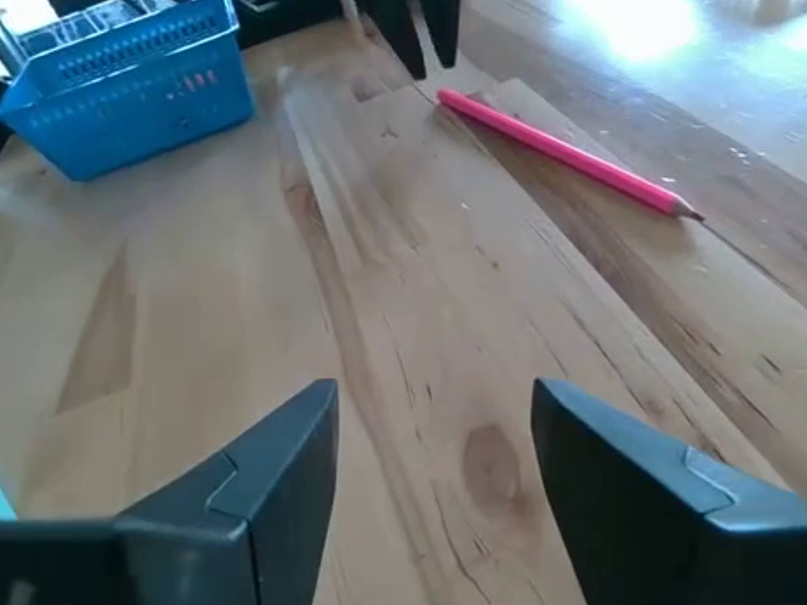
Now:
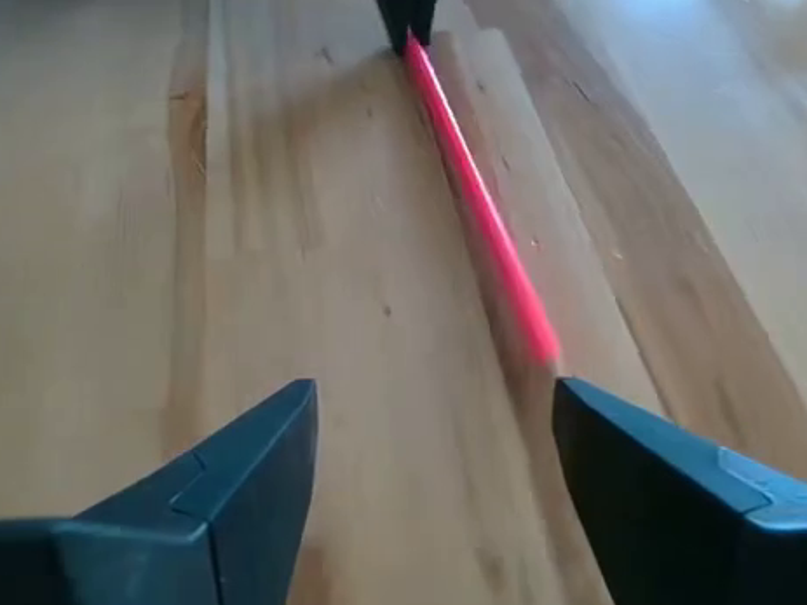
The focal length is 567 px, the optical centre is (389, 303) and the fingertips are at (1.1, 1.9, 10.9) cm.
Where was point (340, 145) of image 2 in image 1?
[420, 180]
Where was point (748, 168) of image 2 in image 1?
[760, 98]
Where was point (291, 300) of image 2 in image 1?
[417, 282]
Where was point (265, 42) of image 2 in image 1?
[342, 140]
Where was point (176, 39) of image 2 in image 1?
[278, 158]
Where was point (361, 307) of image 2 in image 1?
[474, 269]
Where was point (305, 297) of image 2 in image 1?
[427, 277]
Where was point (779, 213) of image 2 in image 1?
[803, 118]
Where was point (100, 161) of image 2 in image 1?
[245, 241]
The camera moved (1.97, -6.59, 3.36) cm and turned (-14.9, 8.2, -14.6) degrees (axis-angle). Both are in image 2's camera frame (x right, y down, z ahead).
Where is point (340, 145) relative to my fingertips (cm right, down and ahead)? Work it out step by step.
Same point in image 1: (420, 180)
Lens distortion: small
Corrected for the turn = (420, 180) rotated by (14.9, -8.2, 14.6) degrees = (391, 17)
Parallax in y = 17 - 145 = -128 px
Pixels from centre = 17 - 303 = -286 px
Depth = (focal length * move down - pixels from centre * move ahead) / parallax = (567 * (-6.59) - (-286) * 3.36) / (-128) = (-3736.53 - (-960.96)) / (-128) = -2775.57 / (-128) = 21.7 cm
Right of the camera = (x - centre x) * depth / focal length = (340 - 389) * 21.7 / 567 = -1.9 cm
Down from the camera = (y - centre y) * depth / focal length = (145 - 303) * 21.7 / 567 = -6.0 cm
Offset = (right, down, depth) - fingertips = (-1.9, -6.0, 21.7) - (1.1, 1.9, 10.9) = (-3.0, -7.9, 10.8) cm
Between the fingers? no
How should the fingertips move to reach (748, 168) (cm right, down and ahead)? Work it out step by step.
Same point in image 1: (760, 98)
Lens distortion: small
Corrected for the turn = (760, 98) rotated by (14.9, -8.2, 14.6) degrees = (744, 39)
Parallax in y = 39 - 168 = -129 px
Pixels from centre = 39 - 303 = -264 px
Depth = (focal length * move down - pixels from centre * move ahead) / parallax = (567 * (-6.59) - (-264) * 3.36) / (-129) = (-3736.53 - (-887.04)) / (-129) = -2849.49 / (-129) = 22.1 cm
Right of the camera: about 14.2 cm
Down from the camera: about -5.3 cm
Offset = (right, down, depth) - fingertips = (14.2, -5.3, 22.1) - (1.1, 1.9, 10.9) = (13.1, -7.2, 11.2) cm
Between the fingers? no
